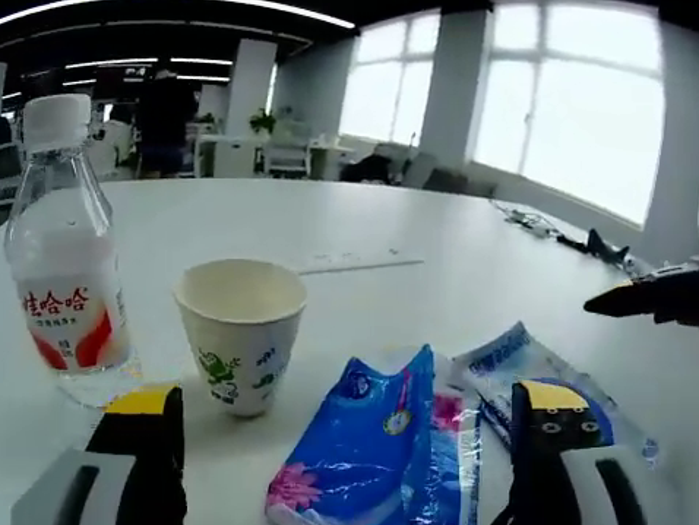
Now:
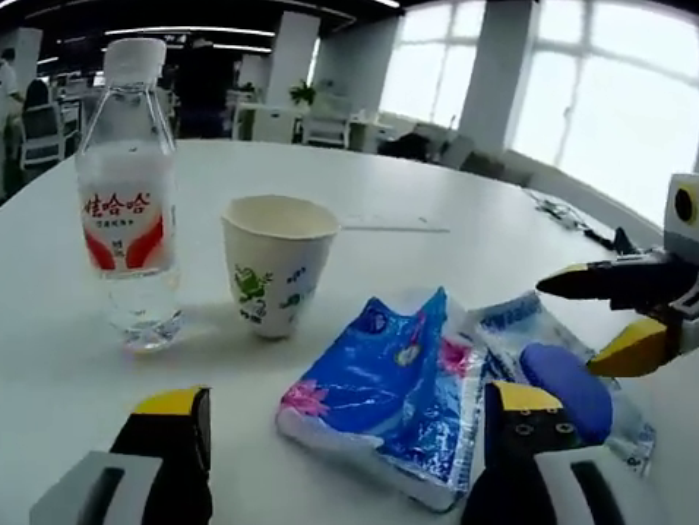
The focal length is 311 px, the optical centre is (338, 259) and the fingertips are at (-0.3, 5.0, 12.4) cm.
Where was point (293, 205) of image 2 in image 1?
[253, 272]
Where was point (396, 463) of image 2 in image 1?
out of view
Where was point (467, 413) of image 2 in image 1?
[466, 471]
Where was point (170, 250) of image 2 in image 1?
[123, 342]
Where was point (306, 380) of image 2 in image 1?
[292, 464]
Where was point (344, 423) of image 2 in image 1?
[338, 508]
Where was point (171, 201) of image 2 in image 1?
[114, 288]
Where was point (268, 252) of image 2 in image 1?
[232, 338]
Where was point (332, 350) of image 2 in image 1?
[315, 424]
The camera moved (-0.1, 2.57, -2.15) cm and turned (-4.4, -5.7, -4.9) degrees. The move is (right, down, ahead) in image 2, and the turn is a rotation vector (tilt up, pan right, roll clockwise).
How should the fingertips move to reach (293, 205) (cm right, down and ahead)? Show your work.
Same point in image 1: (253, 272)
Lens distortion: small
Without the rotation = (253, 272) rotated by (4.4, 5.7, 4.9) degrees = (286, 242)
Shift in y = 242 - 205 = 37 px
Pixels from centre = 242 - 259 = -17 px
Depth = (focal length · move down - pixels from centre · move ahead) / shift = (311 · 2.57 - (-17) · (-2.15)) / 37 = (799.27 - 36.55) / 37 = 762.72 / 37 = 20.6 cm
Right of the camera = (x - centre x) · depth / focal length = (293 - 338) · 20.6 / 311 = -3.0 cm
Down from the camera = (y - centre y) · depth / focal length = (205 - 259) · 20.6 / 311 = -3.6 cm
Offset = (right, down, depth) - fingertips = (-3.0, -3.6, 20.6) - (-0.3, 5.0, 12.4) = (-2.7, -8.6, 8.2) cm
Between the fingers? no
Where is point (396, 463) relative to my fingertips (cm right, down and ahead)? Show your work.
Same point in image 1: out of view, so can't triangulate
Depth by eye ≈ 10.9 cm
Right of the camera ≈ 2.4 cm
Down from the camera ≈ 8.6 cm
Offset = (right, down, depth) - fingertips = (2.4, 8.6, 10.9) - (-0.3, 5.0, 12.4) = (2.7, 3.6, -1.5) cm
Between the fingers? no
